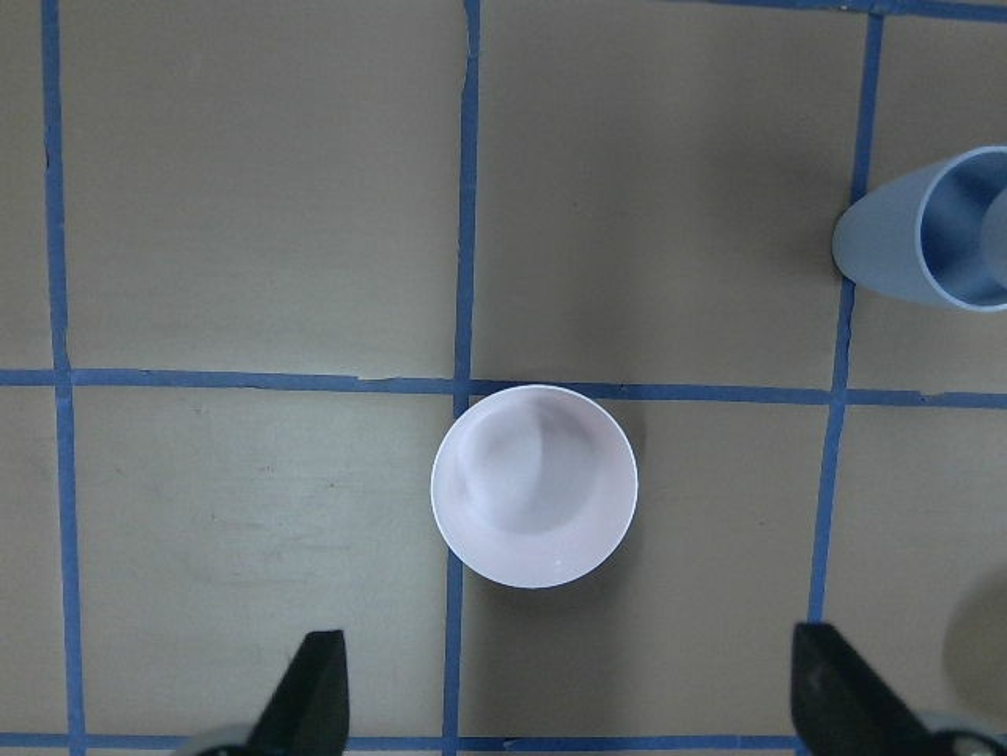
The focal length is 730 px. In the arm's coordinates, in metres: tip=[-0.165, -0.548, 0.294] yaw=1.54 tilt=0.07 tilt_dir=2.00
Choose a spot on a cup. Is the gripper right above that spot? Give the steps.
Cup: at (897, 251)
Going straight down, the gripper lands at: (502, 434)
Error right in the picture: about 0.199 m
Error up in the picture: about 0.102 m
Picture right, in the arm's axes = (cos(yaw), sin(yaw)) = (cos(1.54), sin(1.54)) = (0.031, 1.000)
Picture up, in the arm's axes = (-sin(yaw), cos(yaw)) = (-1.000, 0.031)
Move = error right * picture right + error up * picture up = 0.199 * (0.031, 1.000) + 0.102 * (-1.000, 0.031) = (-0.096, 0.202) m
Target = tip + move = (-0.165, -0.548) + (-0.096, 0.202) = (-0.261, -0.346) m
Length of the move = sqrt((-0.096)^2 + 0.202^2) = 0.224 m
Lined up (within 0.02 m)? 0.224 >= 0.02, so no
